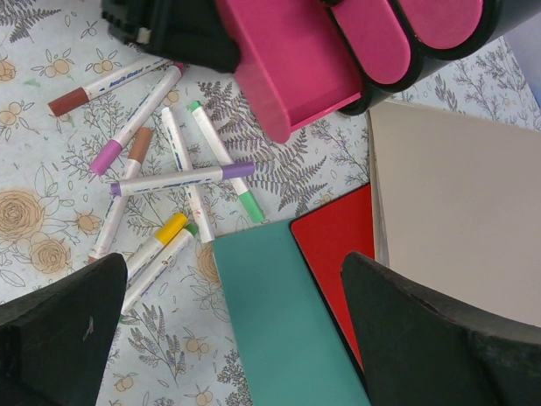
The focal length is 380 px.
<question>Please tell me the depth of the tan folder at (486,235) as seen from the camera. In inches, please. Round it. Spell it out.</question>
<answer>sixteen inches</answer>
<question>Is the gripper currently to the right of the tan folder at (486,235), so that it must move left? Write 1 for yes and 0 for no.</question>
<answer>0</answer>
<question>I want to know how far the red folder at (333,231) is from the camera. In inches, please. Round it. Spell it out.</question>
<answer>fourteen inches</answer>
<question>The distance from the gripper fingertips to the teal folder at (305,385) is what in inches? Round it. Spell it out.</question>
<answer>ten inches</answer>
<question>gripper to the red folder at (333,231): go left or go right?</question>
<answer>right</answer>
